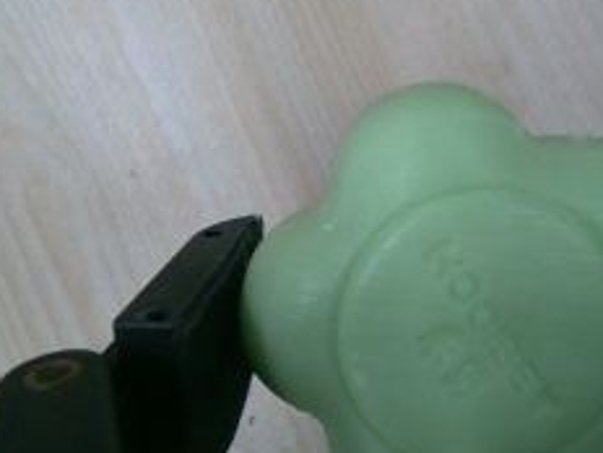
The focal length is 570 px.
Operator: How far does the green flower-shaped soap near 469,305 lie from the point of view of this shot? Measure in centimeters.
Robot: Approximately 6.7 centimeters.
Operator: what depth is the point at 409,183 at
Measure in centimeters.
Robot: Around 6.7 centimeters.
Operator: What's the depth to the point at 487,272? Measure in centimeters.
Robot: It's 6.5 centimeters away.
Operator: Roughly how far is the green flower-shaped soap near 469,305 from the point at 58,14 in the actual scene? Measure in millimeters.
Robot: It comes to 132 millimeters.
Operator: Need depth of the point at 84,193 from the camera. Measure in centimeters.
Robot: Somewhere near 15.2 centimeters.
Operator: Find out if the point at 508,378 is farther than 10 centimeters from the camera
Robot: No.
